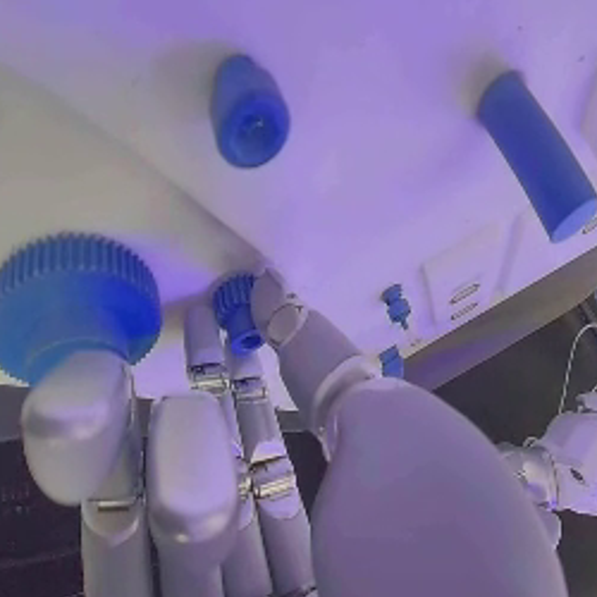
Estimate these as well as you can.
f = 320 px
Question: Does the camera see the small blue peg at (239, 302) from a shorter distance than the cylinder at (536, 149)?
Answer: No.

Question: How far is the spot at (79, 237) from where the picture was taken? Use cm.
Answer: 8.3 cm.

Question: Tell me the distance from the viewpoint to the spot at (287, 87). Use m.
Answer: 0.066 m.

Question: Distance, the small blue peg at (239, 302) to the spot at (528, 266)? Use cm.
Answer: 23.9 cm.

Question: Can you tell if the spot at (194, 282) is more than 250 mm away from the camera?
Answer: No.

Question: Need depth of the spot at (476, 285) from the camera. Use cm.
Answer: 21.0 cm.

